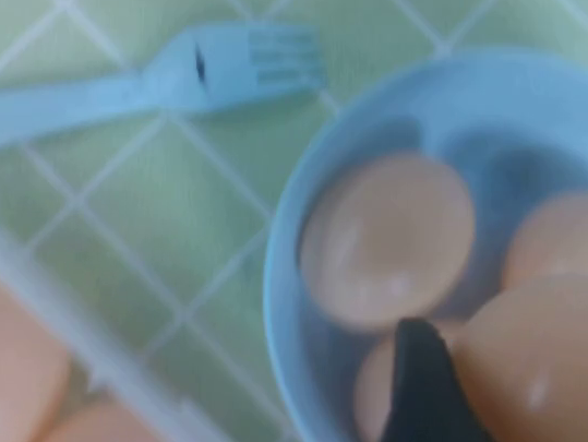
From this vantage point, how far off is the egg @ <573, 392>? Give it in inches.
Around 4.0 in.
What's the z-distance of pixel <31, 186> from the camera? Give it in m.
0.220 m.
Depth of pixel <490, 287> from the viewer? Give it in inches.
About 8.1 in.
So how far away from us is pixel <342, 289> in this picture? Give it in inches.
Approximately 7.1 in.
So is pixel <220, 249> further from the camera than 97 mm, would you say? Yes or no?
yes
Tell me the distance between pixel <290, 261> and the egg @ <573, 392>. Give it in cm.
Roughly 9.9 cm.
